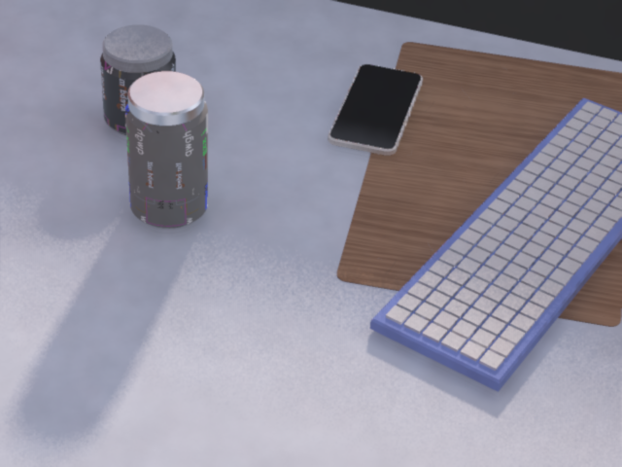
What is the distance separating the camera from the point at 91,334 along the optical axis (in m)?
1.248

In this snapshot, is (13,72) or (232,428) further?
(13,72)

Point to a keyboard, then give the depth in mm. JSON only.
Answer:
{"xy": [518, 254], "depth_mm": 1332}

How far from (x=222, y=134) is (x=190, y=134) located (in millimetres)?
190

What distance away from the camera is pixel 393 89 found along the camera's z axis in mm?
1543

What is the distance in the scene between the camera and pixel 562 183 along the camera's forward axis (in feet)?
4.638

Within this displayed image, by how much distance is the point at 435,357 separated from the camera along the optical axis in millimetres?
1234

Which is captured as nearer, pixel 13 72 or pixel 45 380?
pixel 45 380

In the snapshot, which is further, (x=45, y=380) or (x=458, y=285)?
(x=458, y=285)

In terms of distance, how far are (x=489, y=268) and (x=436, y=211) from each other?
0.351ft

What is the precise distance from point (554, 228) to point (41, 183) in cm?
50.6

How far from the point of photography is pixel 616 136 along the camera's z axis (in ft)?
4.851

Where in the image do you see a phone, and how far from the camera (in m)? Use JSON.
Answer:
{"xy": [375, 110], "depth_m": 1.511}

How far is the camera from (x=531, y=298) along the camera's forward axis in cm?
128.6

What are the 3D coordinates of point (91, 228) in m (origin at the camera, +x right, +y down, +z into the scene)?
(-0.210, -0.005, 1.358)

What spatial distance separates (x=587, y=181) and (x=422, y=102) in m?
0.218

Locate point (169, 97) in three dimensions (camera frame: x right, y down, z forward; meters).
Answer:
(-0.129, -0.124, 1.291)

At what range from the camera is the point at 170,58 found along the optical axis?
1436mm

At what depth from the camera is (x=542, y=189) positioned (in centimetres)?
140.5
